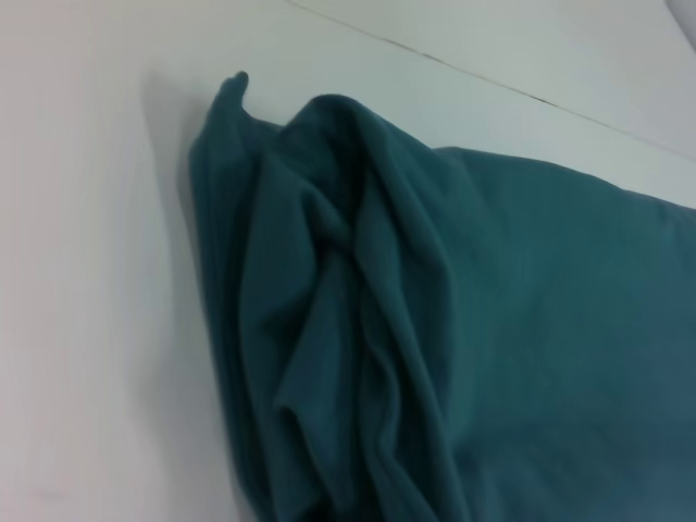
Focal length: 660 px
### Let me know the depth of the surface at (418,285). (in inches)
9.4 in.

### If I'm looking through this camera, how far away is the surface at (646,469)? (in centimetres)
31.4 cm.

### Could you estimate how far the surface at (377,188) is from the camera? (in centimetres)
25.0 cm.

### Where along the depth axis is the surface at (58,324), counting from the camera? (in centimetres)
18.9 cm.

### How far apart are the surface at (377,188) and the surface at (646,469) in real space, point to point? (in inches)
7.5 in.

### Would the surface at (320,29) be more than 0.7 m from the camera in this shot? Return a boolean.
False

